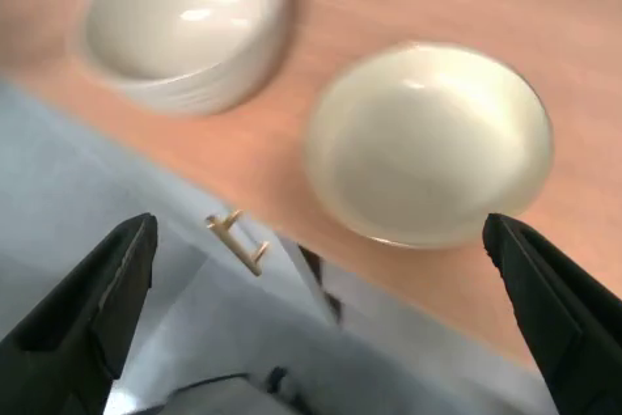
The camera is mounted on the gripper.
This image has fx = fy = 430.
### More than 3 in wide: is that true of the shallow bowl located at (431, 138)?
Yes.

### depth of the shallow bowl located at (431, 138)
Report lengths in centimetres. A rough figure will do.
28 cm.

